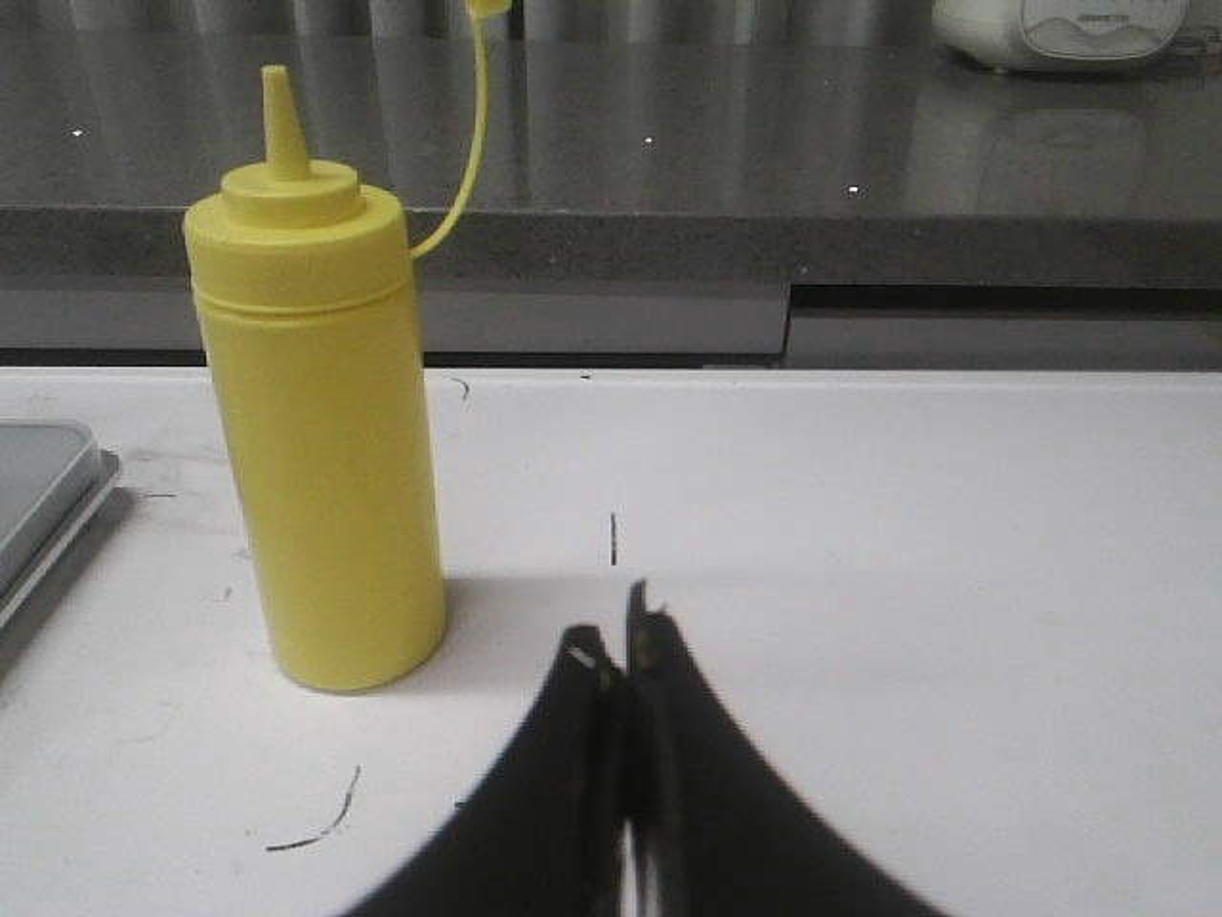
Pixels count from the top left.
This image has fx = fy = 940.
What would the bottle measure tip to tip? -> 19.4cm
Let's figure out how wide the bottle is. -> 5.6cm
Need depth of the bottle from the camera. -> 24.0cm
